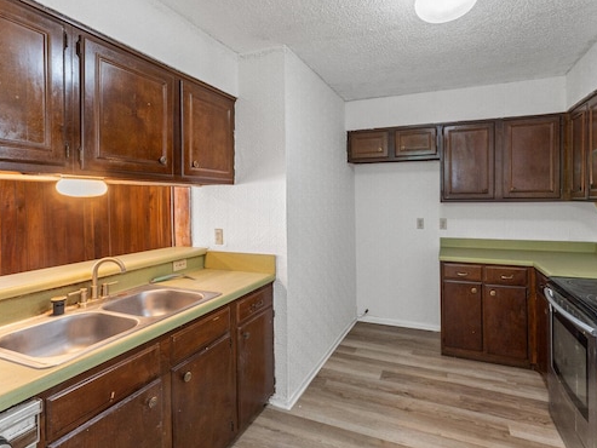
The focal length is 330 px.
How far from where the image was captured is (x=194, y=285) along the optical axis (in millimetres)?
2073

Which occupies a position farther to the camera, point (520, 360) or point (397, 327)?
point (397, 327)

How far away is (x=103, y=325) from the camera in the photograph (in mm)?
1684

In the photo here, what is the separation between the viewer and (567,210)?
9.33ft

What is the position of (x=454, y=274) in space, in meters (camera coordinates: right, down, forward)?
(1.38, 0.44, 2.80)

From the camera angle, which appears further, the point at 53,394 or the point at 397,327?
the point at 397,327

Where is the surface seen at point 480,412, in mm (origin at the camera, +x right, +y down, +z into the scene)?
(1225, 1259, 2145)

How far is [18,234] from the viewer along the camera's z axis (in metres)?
3.25

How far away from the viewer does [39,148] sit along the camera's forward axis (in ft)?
4.39

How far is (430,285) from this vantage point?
136 inches

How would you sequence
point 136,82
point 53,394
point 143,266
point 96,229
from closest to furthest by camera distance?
1. point 53,394
2. point 136,82
3. point 143,266
4. point 96,229

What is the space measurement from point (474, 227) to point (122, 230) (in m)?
3.98

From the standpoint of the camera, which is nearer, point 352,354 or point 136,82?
point 136,82

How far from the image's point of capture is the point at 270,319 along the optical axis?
231cm

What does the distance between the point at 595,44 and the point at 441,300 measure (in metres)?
2.24

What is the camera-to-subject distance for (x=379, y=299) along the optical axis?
373 cm

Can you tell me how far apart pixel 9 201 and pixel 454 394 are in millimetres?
4139

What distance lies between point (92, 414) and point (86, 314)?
0.58 metres

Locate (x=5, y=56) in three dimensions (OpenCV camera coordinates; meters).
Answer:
(-1.04, -0.60, 1.24)

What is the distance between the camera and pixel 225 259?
8.05ft

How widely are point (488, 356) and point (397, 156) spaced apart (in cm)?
200

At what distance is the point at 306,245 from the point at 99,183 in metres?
1.40

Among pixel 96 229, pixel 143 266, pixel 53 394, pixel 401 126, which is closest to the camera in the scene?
pixel 53 394
